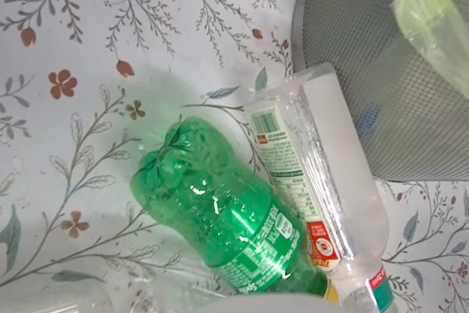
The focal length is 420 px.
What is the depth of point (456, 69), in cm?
21.2
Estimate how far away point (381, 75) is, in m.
0.285
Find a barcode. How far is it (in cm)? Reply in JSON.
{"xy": [263, 121], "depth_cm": 28.9}
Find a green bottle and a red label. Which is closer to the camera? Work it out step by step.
Green bottle: at (195, 187), depth ~ 23.9 cm
Red label: at (326, 255), depth ~ 29.5 cm
Compare the depths: 23.9 < 29.5
Answer: green bottle
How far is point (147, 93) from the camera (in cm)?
28.7
